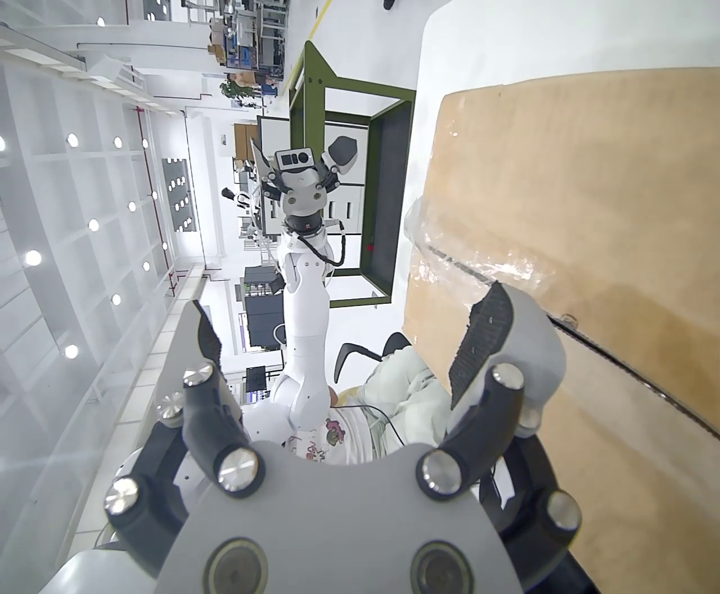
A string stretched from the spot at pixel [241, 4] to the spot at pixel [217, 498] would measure 643.9 cm.
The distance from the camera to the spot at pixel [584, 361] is 12.9 cm.
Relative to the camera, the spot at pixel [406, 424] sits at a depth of 70.5 cm.
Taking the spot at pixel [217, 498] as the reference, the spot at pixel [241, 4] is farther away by 394.9 cm.
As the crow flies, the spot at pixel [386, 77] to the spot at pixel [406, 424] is 210.5 cm.
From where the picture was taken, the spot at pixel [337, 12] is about 240.6 cm away.
